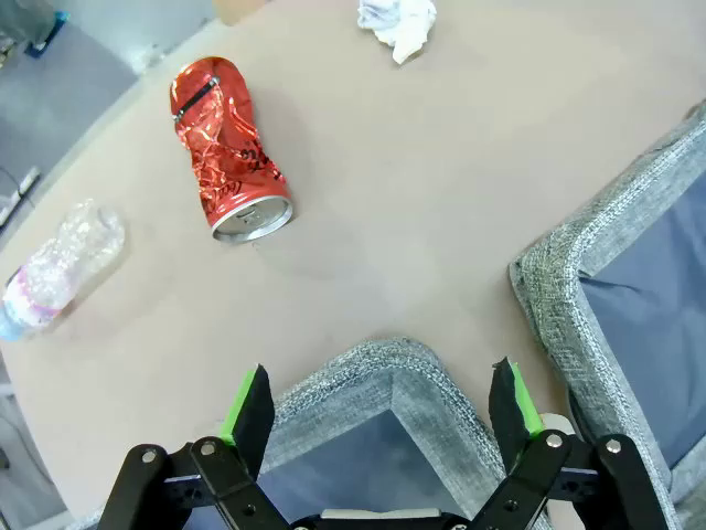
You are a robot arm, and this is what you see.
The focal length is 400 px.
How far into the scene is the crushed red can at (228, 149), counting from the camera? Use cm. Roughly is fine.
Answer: Approximately 22 cm.
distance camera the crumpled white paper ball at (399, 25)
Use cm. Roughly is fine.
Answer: Approximately 25 cm.
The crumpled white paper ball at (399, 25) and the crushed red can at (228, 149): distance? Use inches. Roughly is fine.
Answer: Approximately 6 in.
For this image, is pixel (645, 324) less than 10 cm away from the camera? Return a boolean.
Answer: False
